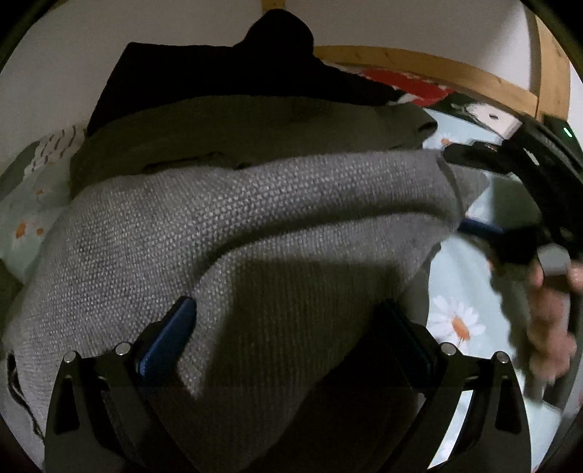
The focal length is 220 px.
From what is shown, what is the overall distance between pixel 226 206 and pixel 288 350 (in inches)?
2.83

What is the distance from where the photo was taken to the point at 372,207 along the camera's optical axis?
0.376 ft

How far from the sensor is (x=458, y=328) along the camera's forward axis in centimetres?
13.4

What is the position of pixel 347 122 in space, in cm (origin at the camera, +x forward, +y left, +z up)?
(21.3, -6.4, 13.1)

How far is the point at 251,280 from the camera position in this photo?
0.101m

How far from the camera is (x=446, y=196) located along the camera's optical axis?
0.404ft

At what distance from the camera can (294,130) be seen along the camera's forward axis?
20.7 centimetres

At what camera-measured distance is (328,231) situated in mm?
115

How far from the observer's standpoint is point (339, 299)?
4.08 inches

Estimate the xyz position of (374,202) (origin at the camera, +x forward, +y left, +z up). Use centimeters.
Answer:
(11.2, -4.5, 2.2)

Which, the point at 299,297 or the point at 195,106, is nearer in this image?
the point at 299,297

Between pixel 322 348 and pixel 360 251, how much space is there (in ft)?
0.174

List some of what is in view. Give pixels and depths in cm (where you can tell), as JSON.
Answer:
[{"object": "white wall", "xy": [91, 36]}, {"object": "black garment", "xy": [218, 76]}, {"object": "grey knit sweater", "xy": [254, 218], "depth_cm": 10.3}, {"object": "olive green garment", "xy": [254, 134], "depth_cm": 20.5}]

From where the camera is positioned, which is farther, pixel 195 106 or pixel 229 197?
pixel 195 106

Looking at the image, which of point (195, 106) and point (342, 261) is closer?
point (342, 261)

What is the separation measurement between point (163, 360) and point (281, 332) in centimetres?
5.3

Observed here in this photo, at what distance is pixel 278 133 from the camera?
0.205 m

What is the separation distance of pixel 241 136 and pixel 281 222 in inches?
5.62
